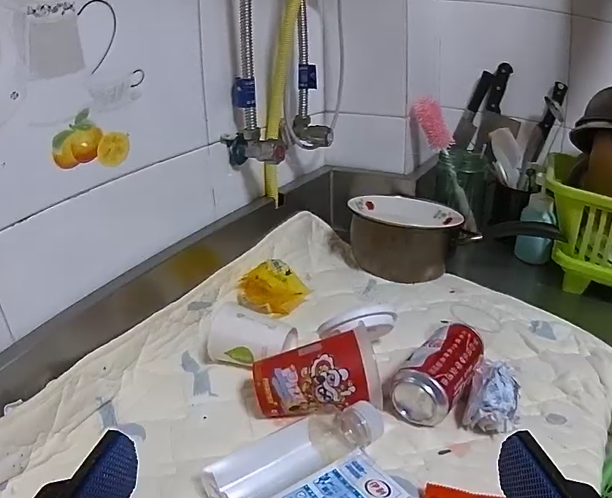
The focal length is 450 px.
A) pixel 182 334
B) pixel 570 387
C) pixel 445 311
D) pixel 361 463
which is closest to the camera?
pixel 361 463

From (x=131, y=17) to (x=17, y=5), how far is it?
5.56 inches

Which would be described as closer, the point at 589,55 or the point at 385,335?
the point at 385,335

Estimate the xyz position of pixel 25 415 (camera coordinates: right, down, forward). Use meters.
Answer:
(-0.258, 0.142, 0.333)

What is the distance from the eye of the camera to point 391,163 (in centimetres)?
81.7

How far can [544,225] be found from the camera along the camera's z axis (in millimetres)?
615

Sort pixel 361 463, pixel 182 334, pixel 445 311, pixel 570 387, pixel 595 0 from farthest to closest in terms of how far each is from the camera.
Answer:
pixel 595 0 → pixel 445 311 → pixel 182 334 → pixel 570 387 → pixel 361 463

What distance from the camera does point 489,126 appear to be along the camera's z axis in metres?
0.886

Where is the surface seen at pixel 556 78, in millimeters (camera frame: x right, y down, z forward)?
(502, -365, 775)

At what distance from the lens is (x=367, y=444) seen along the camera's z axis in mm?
380

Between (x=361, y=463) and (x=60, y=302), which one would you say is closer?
(x=361, y=463)

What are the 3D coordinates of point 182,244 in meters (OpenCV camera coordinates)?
(-0.155, -0.008, 0.551)

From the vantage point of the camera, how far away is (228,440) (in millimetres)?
400

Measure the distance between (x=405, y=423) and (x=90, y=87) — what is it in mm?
463

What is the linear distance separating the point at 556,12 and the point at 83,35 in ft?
2.758

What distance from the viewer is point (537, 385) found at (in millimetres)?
441

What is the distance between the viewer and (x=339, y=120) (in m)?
0.820

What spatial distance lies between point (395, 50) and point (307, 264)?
1.308ft

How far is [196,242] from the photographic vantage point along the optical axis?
559 millimetres

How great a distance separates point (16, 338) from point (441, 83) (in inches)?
35.55

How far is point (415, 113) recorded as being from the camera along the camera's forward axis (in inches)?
29.71

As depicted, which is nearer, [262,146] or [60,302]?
[60,302]

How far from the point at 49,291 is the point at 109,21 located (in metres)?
0.285
